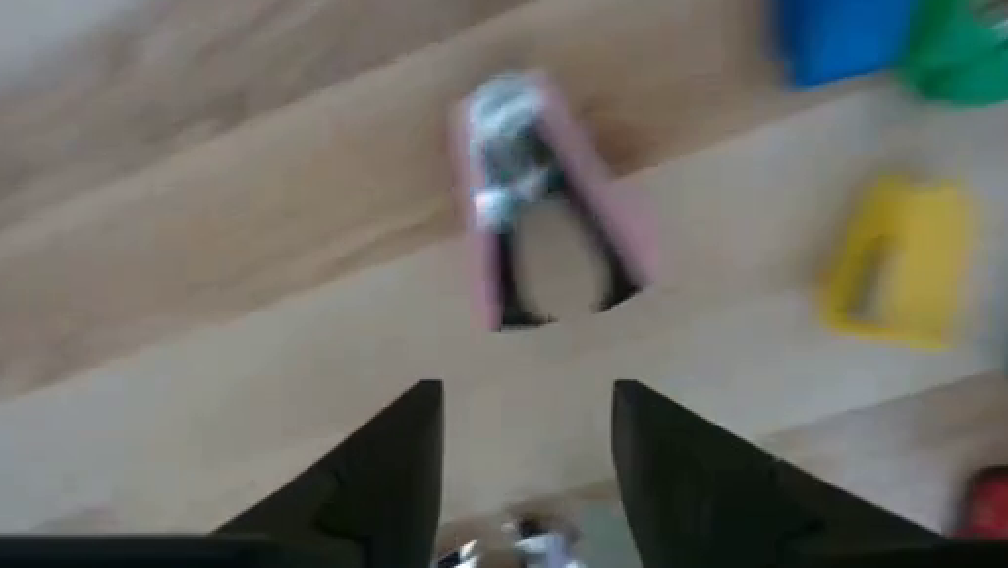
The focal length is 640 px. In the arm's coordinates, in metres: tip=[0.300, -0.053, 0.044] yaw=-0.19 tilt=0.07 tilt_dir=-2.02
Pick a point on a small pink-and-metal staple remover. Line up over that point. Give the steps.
Small pink-and-metal staple remover: at (533, 195)
Where the gripper would land: (521, 305)
Error right in the image ~ 0.002 m
Error up in the image ~ 0.026 m
Image right, in the arm's axes = (cos(yaw), sin(yaw)) = (cos(-0.19), sin(-0.19)) = (0.982, -0.189)
Image up, in the arm's axes = (-sin(yaw), cos(yaw)) = (0.189, 0.982)
Move = error right * image right + error up * image up = 0.002 * (0.982, -0.189) + 0.026 * (0.189, 0.982) = (0.007, 0.025) m
New position = tip + move = (0.300, -0.053) + (0.007, 0.025) = (0.307, -0.028) m
Distance to move = sqrt(0.007**2 + 0.025**2) = 0.026 m
Lined up already (within 0.02 m)? 0.026 >= 0.02, so no
